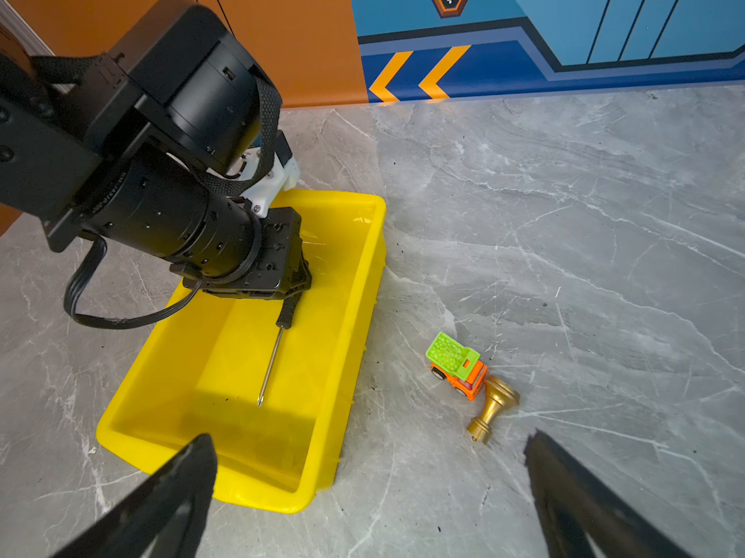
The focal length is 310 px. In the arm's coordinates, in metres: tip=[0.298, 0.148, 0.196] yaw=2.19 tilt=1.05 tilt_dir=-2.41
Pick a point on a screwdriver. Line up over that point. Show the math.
Screwdriver: at (273, 358)
Going straight down, the gripper lands at: (419, 479)
Error right in the picture ≈ -0.137 m
Error up in the picture ≈ 0.096 m
Picture right, in the arm's axes = (cos(yaw), sin(yaw)) = (cos(2.19), sin(2.19)) = (-0.580, 0.814)
Picture up, in the arm's axes = (-sin(yaw), cos(yaw)) = (-0.814, -0.580)
Move = error right × picture right + error up × picture up = -0.137 × (-0.580, 0.814) + 0.096 × (-0.814, -0.580) = (0.001, -0.167) m
Target = tip + move = (0.298, 0.148) + (0.001, -0.167) = (0.299, -0.019) m
Length of the move = √(0.001² + (-0.167)²) = 0.167 m
Lined up to begin with (within 0.02 m)? 0.167 ≥ 0.02, so no
